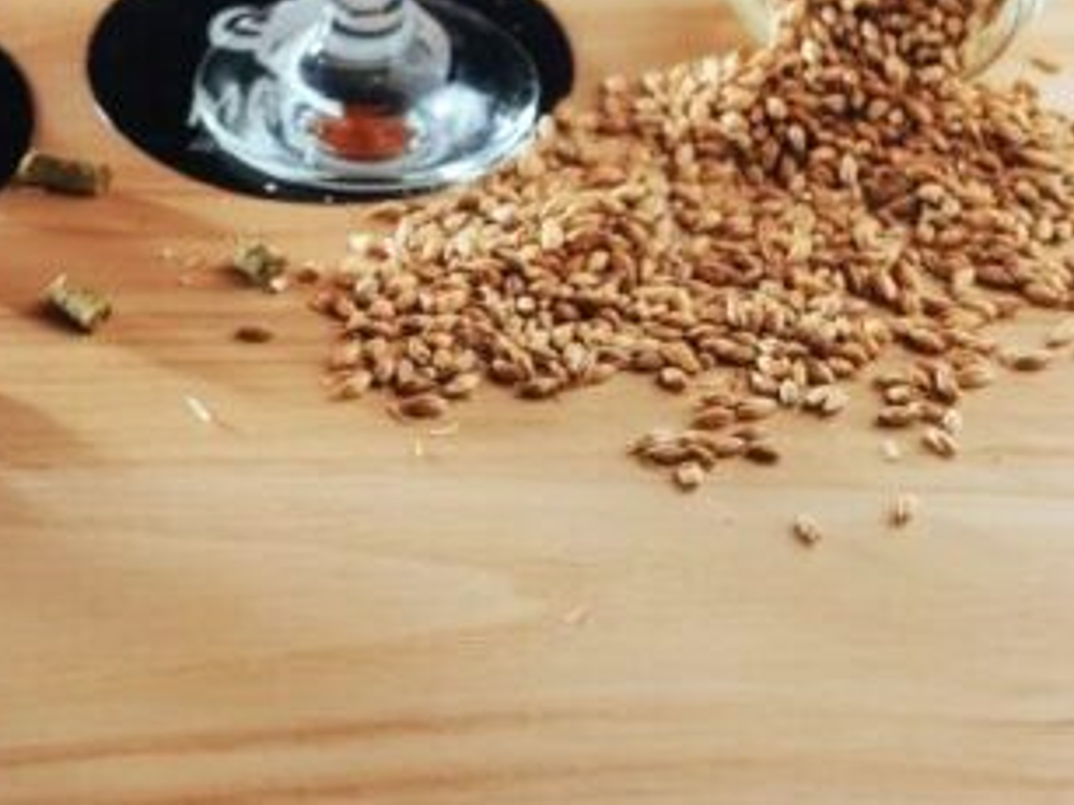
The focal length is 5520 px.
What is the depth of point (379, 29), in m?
1.05
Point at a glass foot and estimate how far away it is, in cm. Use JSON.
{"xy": [365, 96], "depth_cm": 104.3}
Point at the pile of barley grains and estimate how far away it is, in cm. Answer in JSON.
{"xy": [767, 208], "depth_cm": 101.0}
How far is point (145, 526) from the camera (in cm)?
93.2
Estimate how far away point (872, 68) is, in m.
1.03
